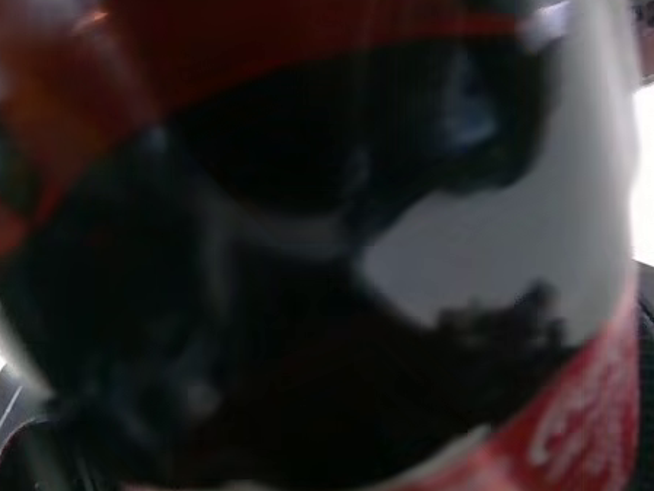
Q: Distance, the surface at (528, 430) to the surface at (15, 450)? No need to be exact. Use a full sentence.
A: The distance of the surface at (528, 430) from the surface at (15, 450) is about 5 cm.
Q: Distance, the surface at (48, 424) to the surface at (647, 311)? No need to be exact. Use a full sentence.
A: The distance of the surface at (48, 424) from the surface at (647, 311) is about 7 cm.
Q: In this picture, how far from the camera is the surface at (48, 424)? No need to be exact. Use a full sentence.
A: From where the picture was taken, the surface at (48, 424) is about 6 cm away.
